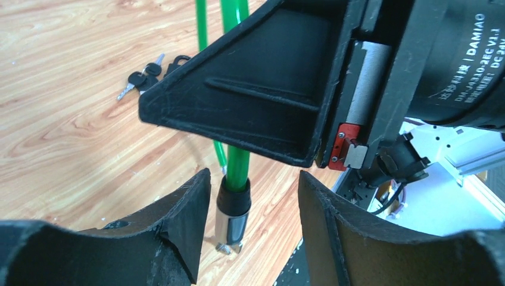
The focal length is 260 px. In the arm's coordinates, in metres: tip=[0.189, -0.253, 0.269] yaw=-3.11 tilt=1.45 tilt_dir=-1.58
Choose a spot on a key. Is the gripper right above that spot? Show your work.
Key: pixel (137, 77)
Where the gripper would land: (254, 175)
Gap right in the image ~ -0.121 m
Gap up in the image ~ 0.256 m
Image right, in the arm's axes = (cos(yaw), sin(yaw)) = (cos(-3.11), sin(-3.11)) = (-1.000, -0.032)
Image up, in the arm's axes = (-sin(yaw), cos(yaw)) = (0.032, -1.000)
Move = gap right * image right + gap up * image up = -0.121 * (-1.000, -0.032) + 0.256 * (0.032, -1.000) = (0.129, -0.252) m
Target = tip + move = (0.189, -0.253) + (0.129, -0.252) = (0.318, -0.505) m
Length of the move = sqrt(0.129**2 + (-0.252)**2) = 0.283 m
Lined up (within 0.02 m)? 0.283 >= 0.02, so no
